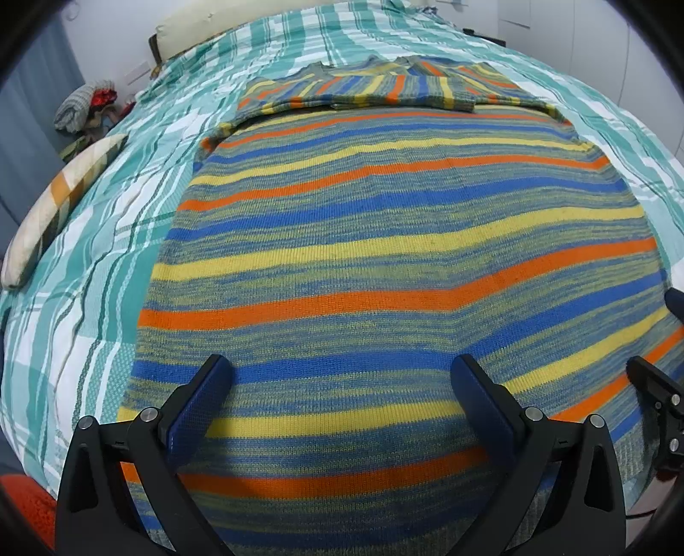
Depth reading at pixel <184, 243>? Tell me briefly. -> Roughly 5.5 inches.
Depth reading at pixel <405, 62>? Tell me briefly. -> Roughly 11.4 inches.
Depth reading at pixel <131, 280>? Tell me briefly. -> Roughly 5.2 inches.
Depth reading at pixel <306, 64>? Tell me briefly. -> Roughly 15.1 inches.
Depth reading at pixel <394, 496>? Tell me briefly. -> Roughly 2.6 inches.
